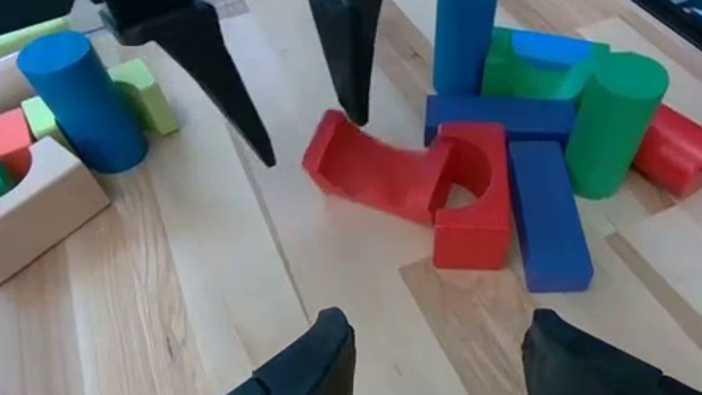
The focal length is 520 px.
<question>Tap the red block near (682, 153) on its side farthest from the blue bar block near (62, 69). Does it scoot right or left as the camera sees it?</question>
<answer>Left</answer>
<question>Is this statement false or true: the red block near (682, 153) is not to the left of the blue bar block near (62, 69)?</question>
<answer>True</answer>
